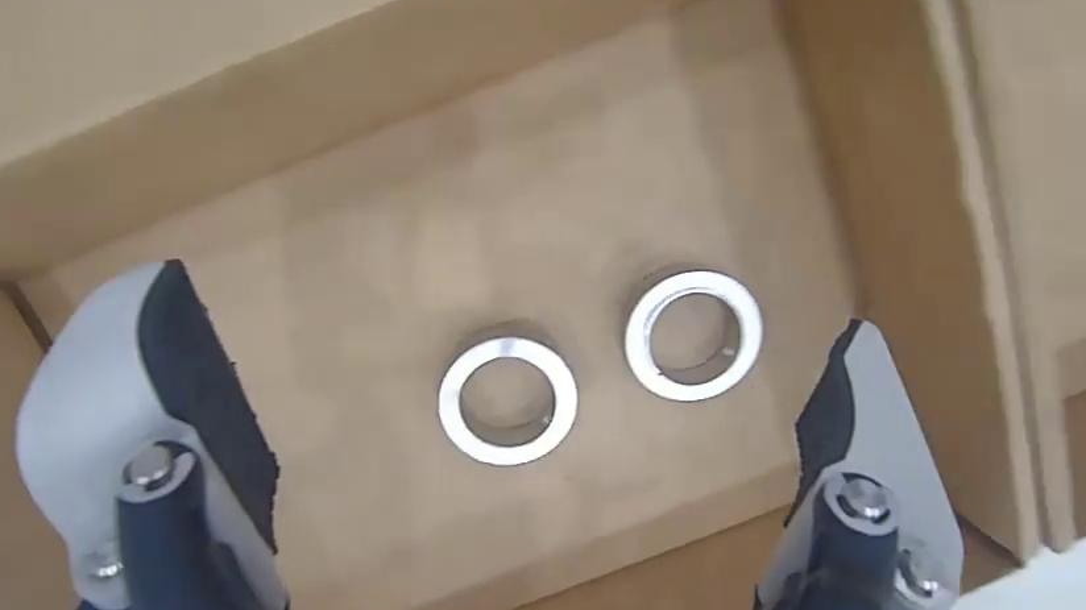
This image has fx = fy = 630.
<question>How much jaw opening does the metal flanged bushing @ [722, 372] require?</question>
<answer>about 51 mm</answer>
